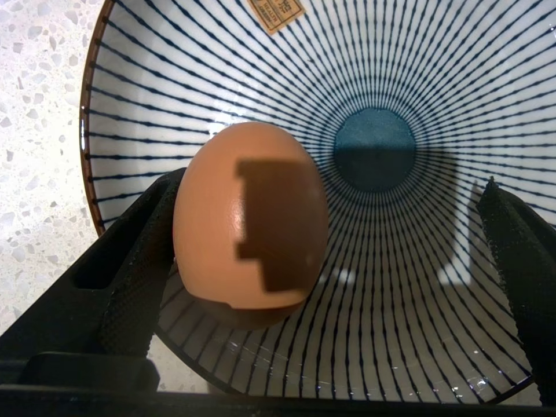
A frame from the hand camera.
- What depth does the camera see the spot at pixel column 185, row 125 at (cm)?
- That's 12.2 centimetres.
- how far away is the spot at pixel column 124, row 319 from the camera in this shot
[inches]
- Maybe 3.2 inches.
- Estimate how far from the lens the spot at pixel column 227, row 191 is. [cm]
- Close to 8.6 centimetres.
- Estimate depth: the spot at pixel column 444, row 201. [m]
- Roughly 0.134 metres.
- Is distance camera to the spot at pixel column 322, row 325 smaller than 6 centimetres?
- No
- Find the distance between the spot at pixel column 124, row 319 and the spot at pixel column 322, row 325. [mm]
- About 73 millimetres.
